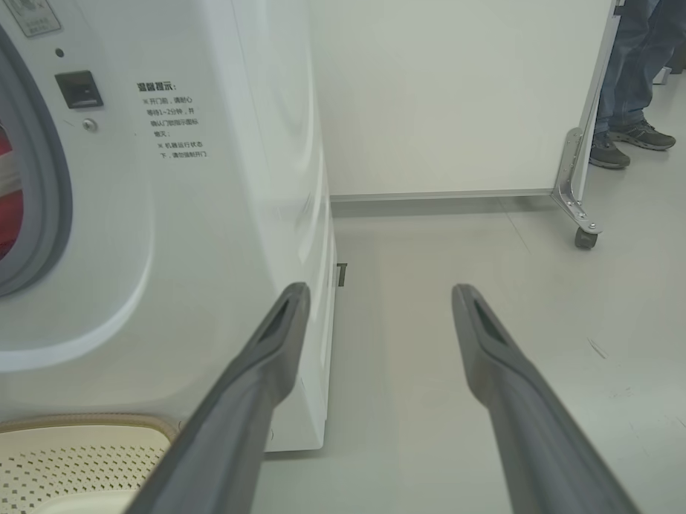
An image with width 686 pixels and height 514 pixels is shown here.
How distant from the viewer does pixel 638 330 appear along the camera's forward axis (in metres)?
0.558

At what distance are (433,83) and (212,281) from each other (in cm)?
61.4

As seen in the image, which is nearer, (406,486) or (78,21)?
(78,21)

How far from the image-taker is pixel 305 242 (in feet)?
1.317

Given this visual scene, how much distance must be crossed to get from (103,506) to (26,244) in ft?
1.087

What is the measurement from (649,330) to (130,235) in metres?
0.716

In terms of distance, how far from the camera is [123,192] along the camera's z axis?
24.3cm

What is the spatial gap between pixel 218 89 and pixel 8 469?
1.521ft

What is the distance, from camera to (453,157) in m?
0.789

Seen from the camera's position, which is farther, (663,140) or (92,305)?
(663,140)

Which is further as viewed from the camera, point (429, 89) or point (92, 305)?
point (429, 89)

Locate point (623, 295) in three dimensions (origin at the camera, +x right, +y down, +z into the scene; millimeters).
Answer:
(503, 69, 624)

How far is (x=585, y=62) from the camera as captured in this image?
0.665 metres

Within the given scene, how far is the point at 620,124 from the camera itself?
1200mm

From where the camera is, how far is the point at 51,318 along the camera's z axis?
315mm

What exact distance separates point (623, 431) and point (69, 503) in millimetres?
669

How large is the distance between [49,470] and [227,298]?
1.081 ft

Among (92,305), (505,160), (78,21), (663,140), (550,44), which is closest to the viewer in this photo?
(78,21)

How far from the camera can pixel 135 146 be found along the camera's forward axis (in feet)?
0.700

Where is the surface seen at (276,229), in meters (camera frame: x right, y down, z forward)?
(-0.051, -0.021, 0.285)

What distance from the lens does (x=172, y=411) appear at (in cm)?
37.2

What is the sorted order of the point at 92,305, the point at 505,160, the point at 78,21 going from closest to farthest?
1. the point at 78,21
2. the point at 92,305
3. the point at 505,160

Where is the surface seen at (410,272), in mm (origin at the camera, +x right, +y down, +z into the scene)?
(132, 30, 720)
